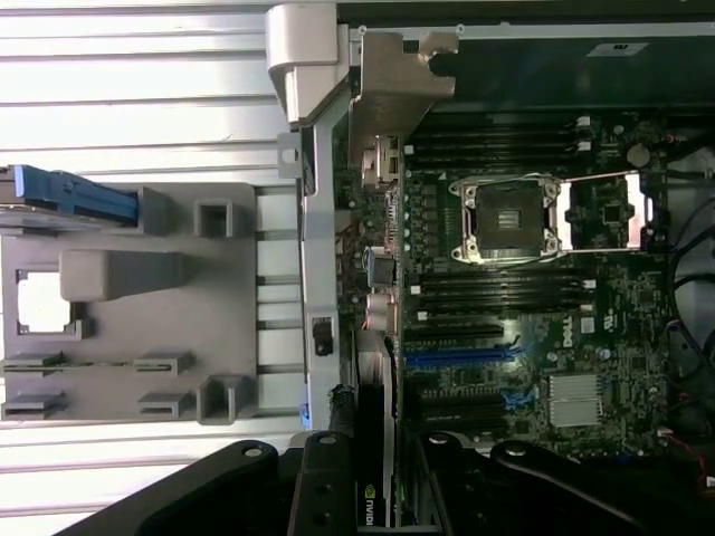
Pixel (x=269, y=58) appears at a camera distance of 226 mm.
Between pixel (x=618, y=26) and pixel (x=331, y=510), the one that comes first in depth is pixel (x=331, y=510).
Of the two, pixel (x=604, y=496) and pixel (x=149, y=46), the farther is pixel (x=149, y=46).
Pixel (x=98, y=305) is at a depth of 381 mm.
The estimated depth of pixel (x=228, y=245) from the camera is 383 mm.
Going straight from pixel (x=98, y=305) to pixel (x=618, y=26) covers 422 mm.
